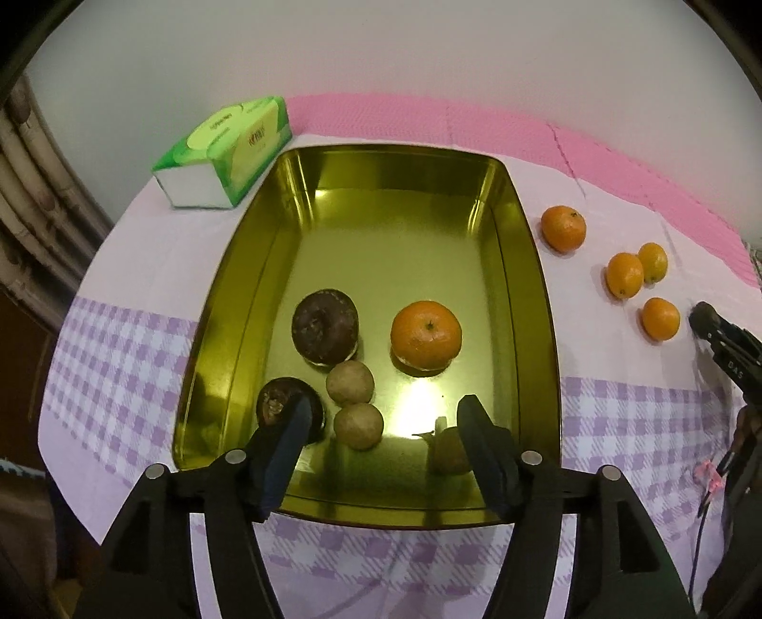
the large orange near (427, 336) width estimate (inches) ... 1.5
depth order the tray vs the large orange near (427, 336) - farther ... tray
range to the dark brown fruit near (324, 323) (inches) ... 5.9
